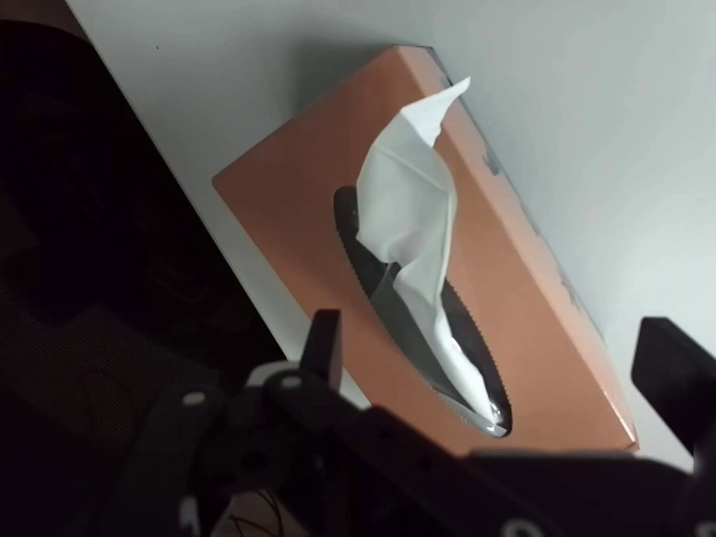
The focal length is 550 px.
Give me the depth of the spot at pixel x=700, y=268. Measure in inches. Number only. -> 13.7
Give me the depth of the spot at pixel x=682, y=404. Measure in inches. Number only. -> 5.2
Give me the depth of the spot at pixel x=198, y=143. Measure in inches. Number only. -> 16.2
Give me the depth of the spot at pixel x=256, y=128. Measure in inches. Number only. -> 15.6
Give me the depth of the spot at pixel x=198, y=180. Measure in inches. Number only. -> 16.6
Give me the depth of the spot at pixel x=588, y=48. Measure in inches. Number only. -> 12.6
